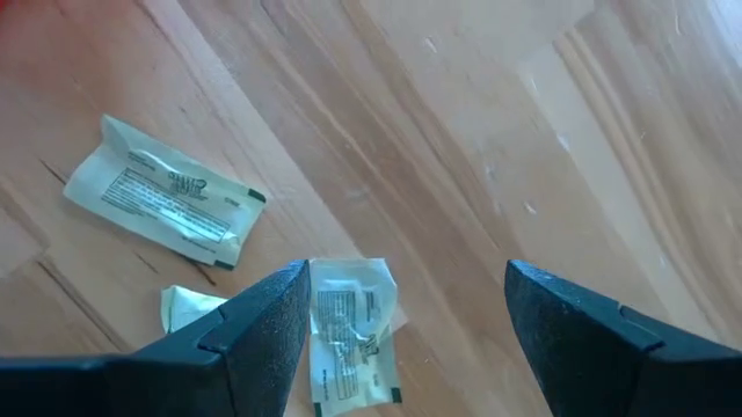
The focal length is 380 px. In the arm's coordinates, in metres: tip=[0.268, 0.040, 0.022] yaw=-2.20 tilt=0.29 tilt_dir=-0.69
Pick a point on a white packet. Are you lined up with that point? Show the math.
White packet: pixel (137, 183)
Where the gripper would land: (401, 252)
Error right in the image ≈ -0.095 m
Error up in the image ≈ 0.026 m
Image right, in the arm's axes = (cos(yaw), sin(yaw)) = (cos(-2.20), sin(-2.20)) = (-0.589, -0.808)
Image up, in the arm's axes = (-sin(yaw), cos(yaw)) = (0.808, -0.589)
Move = error right × image right + error up × image up = -0.095 × (-0.589, -0.808) + 0.026 × (0.808, -0.589) = (0.077, 0.061) m
Target = tip + move = (0.268, 0.040) + (0.077, 0.061) = (0.345, 0.101) m
Distance to move = √(0.077² + 0.061²) = 0.098 m
Lined up (within 0.02 m)? 0.098 ≥ 0.02, so no
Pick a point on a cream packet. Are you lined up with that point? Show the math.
Cream packet: pixel (187, 305)
Where the gripper would land: (401, 252)
Error right in the image ≈ -0.079 m
Error up in the image ≈ -0.018 m
Image right, in the arm's axes = (cos(yaw), sin(yaw)) = (cos(-2.20), sin(-2.20)) = (-0.589, -0.808)
Image up, in the arm's axes = (-sin(yaw), cos(yaw)) = (0.808, -0.589)
Move = error right × image right + error up × image up = -0.079 × (-0.589, -0.808) + (-0.018) × (0.808, -0.589) = (0.032, 0.074) m
Target = tip + move = (0.268, 0.040) + (0.032, 0.074) = (0.300, 0.114) m
Distance to move = √(0.032² + 0.074²) = 0.081 m
Lined up (within 0.02 m)? 0.081 ≥ 0.02, so no
